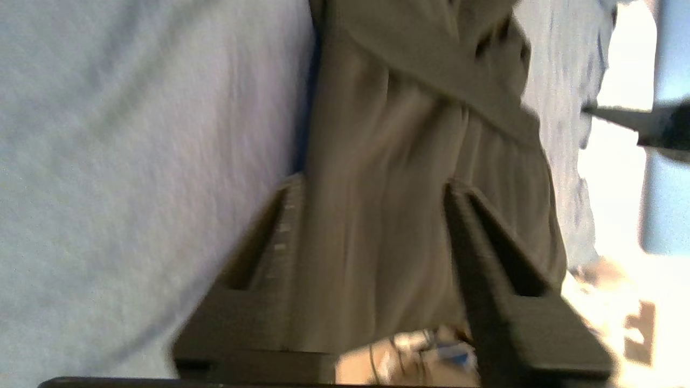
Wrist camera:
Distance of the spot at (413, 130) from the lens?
296 mm
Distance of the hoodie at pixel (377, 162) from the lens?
263 mm
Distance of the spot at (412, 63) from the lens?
296 mm
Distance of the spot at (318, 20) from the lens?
230 mm
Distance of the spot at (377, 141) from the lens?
259 mm
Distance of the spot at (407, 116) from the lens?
290 mm
